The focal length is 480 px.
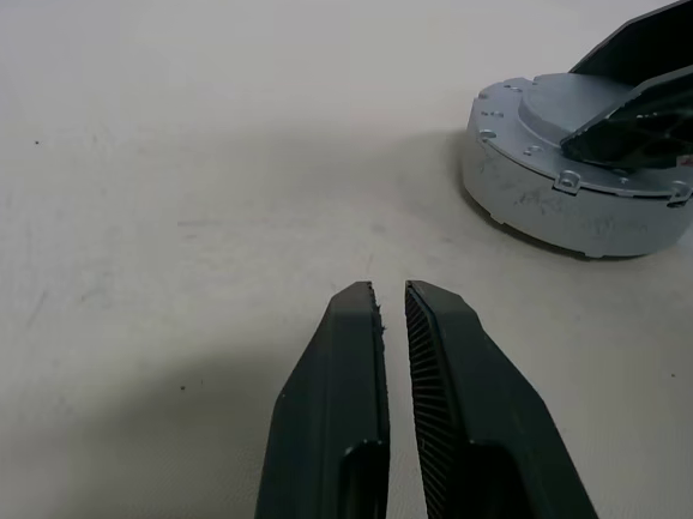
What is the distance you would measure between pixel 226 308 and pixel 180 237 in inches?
1.46

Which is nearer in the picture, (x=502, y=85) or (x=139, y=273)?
(x=139, y=273)

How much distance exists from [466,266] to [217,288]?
0.272ft

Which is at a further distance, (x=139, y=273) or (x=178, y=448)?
(x=139, y=273)

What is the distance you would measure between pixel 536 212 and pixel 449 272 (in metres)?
0.039

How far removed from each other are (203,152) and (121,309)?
3.44 inches

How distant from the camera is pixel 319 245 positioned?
0.538 ft

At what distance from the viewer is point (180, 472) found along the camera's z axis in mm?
103

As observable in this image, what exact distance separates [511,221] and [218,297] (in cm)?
10.7

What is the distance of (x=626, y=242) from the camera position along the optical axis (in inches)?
6.39

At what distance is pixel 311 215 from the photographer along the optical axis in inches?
6.97

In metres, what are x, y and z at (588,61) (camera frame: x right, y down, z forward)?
(0.103, -0.084, 0.198)

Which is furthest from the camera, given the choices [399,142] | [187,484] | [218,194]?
[399,142]

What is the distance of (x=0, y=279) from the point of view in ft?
0.468

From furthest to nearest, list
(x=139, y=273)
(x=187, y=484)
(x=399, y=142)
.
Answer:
1. (x=399, y=142)
2. (x=139, y=273)
3. (x=187, y=484)

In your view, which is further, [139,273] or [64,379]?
[139,273]

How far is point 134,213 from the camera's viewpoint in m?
0.168

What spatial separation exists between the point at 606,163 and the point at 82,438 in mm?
170

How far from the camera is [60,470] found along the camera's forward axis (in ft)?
0.337

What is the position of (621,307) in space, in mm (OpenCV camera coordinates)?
(91, 16, 154)

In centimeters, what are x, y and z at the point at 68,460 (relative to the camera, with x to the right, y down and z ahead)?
(-6.1, 4.4, 10.4)

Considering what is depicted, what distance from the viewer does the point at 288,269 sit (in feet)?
0.506

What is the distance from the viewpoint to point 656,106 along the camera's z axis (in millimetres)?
138
